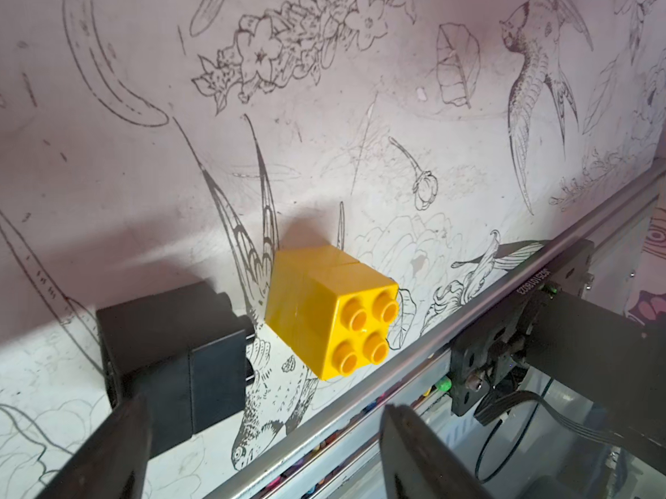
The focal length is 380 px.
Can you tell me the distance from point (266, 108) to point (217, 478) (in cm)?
15.9

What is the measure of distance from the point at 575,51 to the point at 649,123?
212mm

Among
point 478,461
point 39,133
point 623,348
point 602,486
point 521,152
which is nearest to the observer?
point 39,133

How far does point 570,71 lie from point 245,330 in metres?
0.280

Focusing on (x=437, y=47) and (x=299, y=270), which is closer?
(x=299, y=270)

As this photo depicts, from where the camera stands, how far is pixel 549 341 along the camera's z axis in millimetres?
330

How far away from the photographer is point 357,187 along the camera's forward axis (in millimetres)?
177

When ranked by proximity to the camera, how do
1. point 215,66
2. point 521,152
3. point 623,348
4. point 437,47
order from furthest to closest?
point 623,348
point 521,152
point 437,47
point 215,66

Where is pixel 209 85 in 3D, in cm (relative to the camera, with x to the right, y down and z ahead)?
(-4.0, -5.0, 11.4)

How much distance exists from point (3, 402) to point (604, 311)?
14.37 inches

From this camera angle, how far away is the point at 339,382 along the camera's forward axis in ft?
0.727

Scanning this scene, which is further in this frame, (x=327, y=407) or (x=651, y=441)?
(x=651, y=441)

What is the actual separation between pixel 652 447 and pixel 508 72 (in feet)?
0.741

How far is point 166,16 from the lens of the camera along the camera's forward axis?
0.322ft

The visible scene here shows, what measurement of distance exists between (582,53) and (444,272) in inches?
6.79

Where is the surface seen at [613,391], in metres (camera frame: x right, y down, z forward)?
(0.178, 0.085, 0.295)

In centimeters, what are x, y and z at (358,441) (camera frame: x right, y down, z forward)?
(1.2, 11.0, 25.4)

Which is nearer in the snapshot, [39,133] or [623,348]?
[39,133]

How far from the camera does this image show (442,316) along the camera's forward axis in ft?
0.903

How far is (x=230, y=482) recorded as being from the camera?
0.191 m

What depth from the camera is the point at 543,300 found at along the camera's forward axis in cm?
33.4

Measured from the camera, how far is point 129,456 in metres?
0.075

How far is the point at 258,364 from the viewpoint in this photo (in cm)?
17.4
